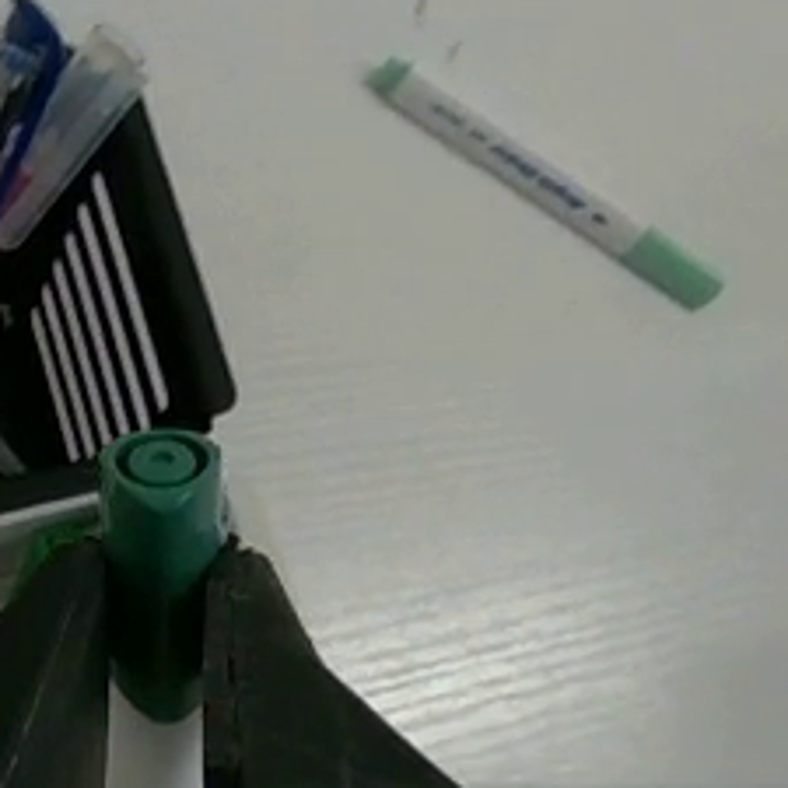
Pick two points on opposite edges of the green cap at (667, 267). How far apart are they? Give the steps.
Actual size ≈ 2.9 cm
Endpoints: (636, 243), (711, 300)
Size in the image = √((711 - 636)² + (300 - 243)²) = 94 px
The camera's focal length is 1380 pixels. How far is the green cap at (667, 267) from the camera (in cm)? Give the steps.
Depth = focal length · actual size / size in the image = 1380 · 2.9 / 94 = 42.6 cm
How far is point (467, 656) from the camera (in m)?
0.355
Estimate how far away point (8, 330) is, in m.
0.344
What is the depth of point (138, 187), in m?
0.252
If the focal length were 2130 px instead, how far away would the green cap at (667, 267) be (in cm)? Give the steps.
Depth = focal length · actual size / size in the image = 2130 · 2.9 / 94 = 65.7 cm
